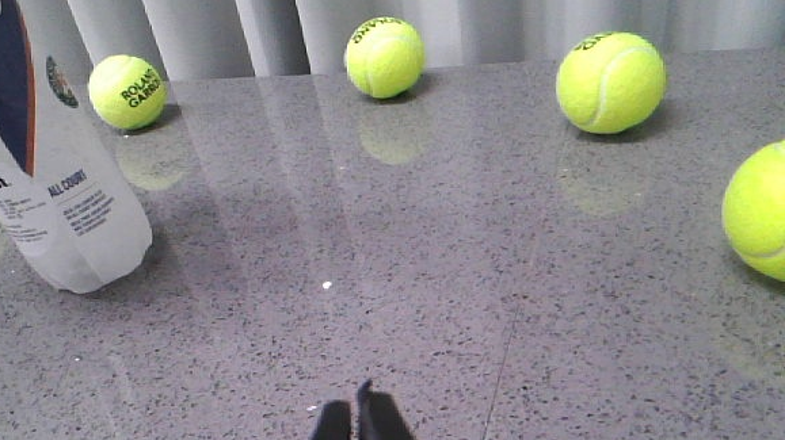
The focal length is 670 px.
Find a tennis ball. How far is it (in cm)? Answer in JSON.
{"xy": [612, 80], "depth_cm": 42.3}
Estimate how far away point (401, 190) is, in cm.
45.5
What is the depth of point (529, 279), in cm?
35.1
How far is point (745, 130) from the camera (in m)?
0.432
